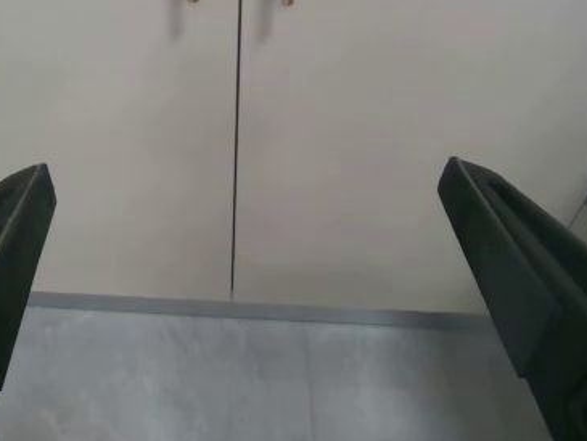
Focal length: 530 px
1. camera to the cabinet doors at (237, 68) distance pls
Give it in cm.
I'd estimate 48.9 centimetres.
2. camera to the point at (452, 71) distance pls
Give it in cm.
I'd estimate 50.5 centimetres.
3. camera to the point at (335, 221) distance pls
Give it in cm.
I'd estimate 63.2 centimetres.
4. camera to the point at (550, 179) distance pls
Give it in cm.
I'd estimate 60.1 centimetres.
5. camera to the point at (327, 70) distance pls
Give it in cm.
I'd estimate 49.5 centimetres.
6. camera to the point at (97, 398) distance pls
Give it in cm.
I'd estimate 71.6 centimetres.
